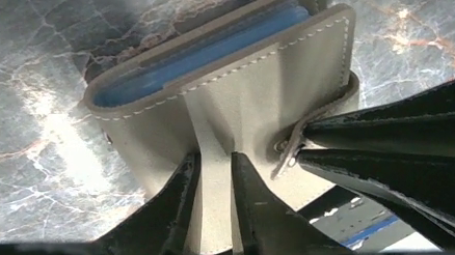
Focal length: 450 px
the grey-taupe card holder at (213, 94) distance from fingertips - 32mm.
